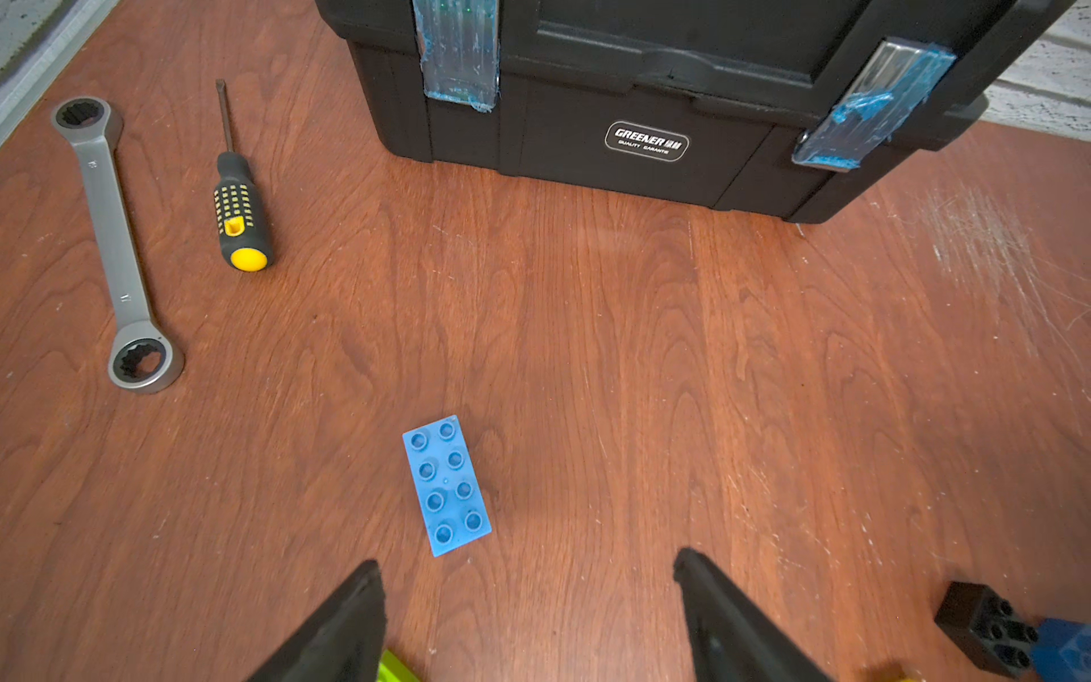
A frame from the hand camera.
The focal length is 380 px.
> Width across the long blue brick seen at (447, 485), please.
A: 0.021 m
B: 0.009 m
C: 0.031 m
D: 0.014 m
C
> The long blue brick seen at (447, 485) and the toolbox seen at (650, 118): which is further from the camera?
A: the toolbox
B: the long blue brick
A
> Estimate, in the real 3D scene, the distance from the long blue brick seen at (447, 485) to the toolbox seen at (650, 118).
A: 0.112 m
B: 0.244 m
B
